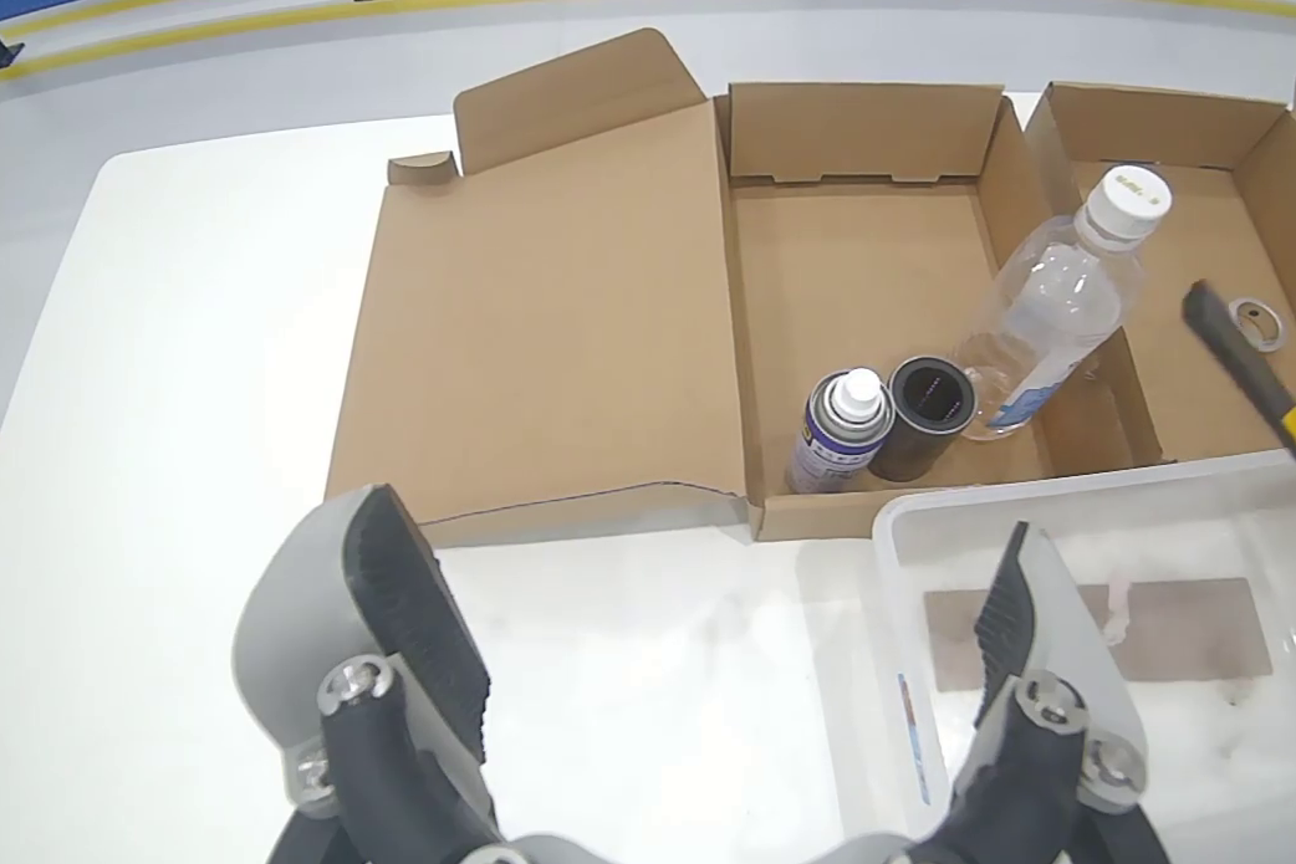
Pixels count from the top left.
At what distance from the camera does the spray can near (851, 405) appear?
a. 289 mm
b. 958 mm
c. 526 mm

a

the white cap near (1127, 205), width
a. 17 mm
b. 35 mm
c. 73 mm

b

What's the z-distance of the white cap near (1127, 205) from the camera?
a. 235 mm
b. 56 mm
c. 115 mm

a

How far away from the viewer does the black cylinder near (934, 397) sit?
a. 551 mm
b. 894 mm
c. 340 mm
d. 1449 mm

c

